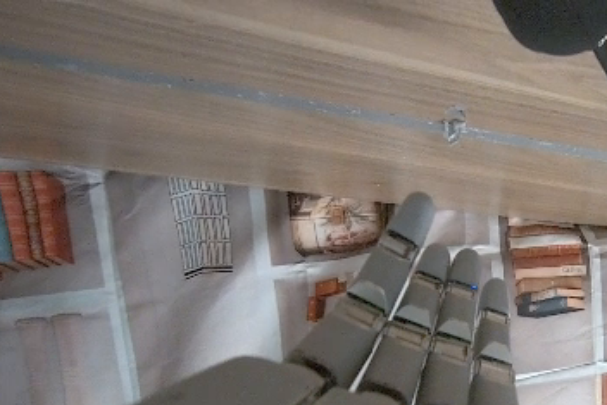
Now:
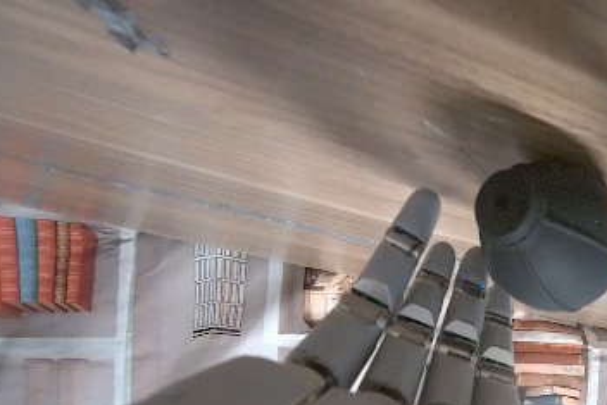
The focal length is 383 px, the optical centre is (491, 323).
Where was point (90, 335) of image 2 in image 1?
[78, 287]
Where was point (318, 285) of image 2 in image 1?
[304, 210]
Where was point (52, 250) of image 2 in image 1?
[18, 204]
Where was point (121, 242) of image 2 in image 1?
[89, 187]
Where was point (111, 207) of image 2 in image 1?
[68, 127]
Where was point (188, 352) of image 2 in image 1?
[183, 295]
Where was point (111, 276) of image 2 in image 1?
[86, 224]
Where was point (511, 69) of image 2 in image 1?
out of view
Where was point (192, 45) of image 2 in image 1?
out of view
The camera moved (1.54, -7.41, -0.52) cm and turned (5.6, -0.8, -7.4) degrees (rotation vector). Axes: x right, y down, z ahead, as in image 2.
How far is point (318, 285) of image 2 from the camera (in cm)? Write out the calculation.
Same point in image 1: (304, 210)
Lens distortion: small, but non-square pixels can throw off triangulation
Depth by eye ≈ 56.7 cm
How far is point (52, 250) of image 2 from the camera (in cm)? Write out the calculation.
Same point in image 1: (18, 204)
Lens distortion: small, but non-square pixels can throw off triangulation
Depth by eye ≈ 49.3 cm
